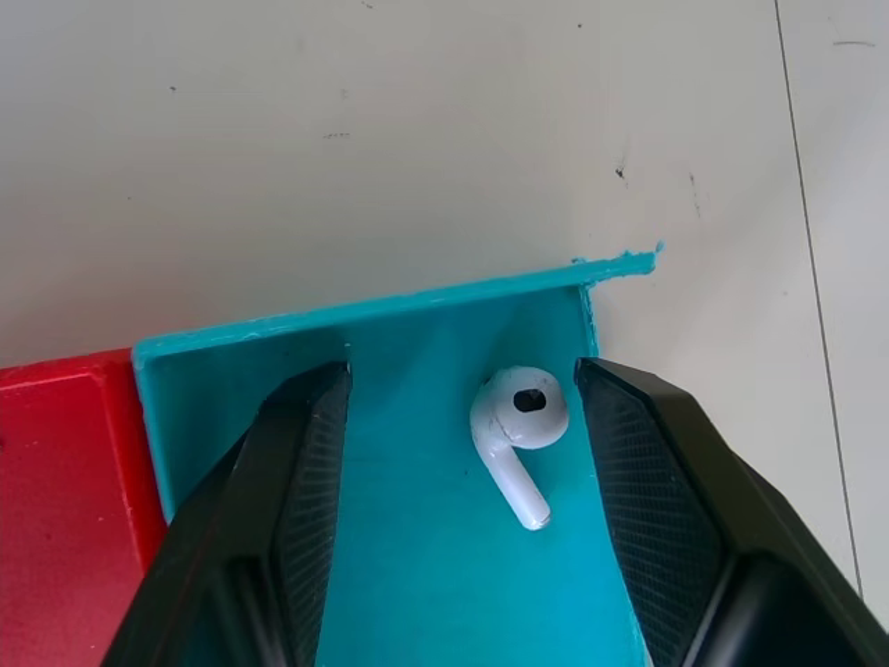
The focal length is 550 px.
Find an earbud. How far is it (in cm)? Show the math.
Pixel: (520, 410)
Edge pixels: (519, 367), (519, 520)
Apparent size = 520 - 367 = 153 px
True size ≈ 2.9 cm
Distance from the camera = focal length · true size / apparent size = 550 · 2.9 / 153 = 10.4 cm
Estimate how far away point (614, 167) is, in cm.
11.7
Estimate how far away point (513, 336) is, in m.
0.110
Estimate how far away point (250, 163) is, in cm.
10.6
